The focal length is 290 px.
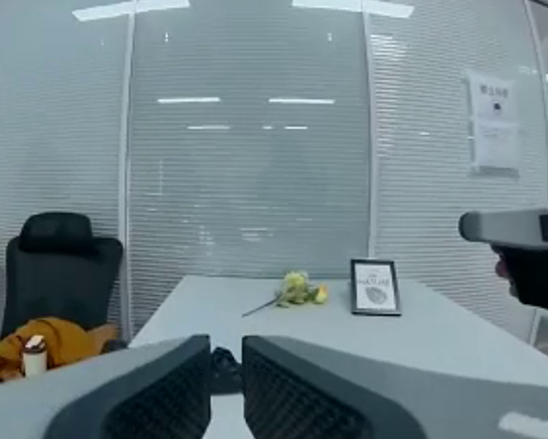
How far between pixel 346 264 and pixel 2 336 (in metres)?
1.459

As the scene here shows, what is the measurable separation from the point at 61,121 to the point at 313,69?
1.218 meters

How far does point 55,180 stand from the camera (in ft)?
3.815

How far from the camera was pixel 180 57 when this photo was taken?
1.168 meters

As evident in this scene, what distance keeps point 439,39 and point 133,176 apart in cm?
163.8

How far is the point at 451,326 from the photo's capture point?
81.2 cm

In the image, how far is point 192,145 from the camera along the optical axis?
1.211 meters

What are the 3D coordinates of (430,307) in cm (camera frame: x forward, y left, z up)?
(97.6, -54.3, -30.5)

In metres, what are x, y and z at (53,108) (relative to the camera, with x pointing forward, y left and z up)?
(1.127, 1.062, 0.538)

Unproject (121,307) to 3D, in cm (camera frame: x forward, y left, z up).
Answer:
(124.8, 70.2, -42.7)

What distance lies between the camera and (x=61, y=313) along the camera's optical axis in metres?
0.964

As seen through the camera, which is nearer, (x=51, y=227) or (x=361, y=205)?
(x=51, y=227)

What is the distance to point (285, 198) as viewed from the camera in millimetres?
1267

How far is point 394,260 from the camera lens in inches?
52.46

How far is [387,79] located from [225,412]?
4.589 feet

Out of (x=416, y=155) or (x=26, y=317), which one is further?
(x=416, y=155)

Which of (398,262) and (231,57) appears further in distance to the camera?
(398,262)

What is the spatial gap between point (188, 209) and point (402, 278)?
1022 millimetres

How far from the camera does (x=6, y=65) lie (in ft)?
3.513

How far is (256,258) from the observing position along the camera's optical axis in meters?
1.281

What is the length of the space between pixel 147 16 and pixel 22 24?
2.571 feet
